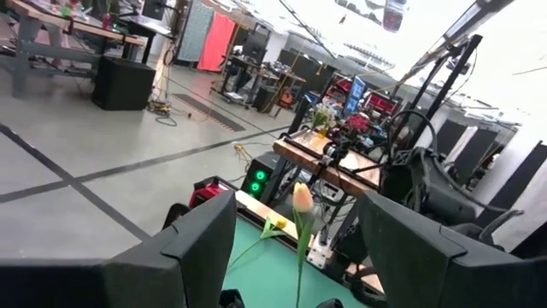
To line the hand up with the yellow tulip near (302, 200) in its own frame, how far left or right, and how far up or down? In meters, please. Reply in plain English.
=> In the gripper frame, pointing the fingers straight at the yellow tulip near (302, 200) calls for a shift of 0.03 meters right and 0.15 meters down.
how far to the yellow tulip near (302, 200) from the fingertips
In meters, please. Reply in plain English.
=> The Euclidean distance from the gripper fingertips to the yellow tulip near (302, 200) is 0.32 meters.
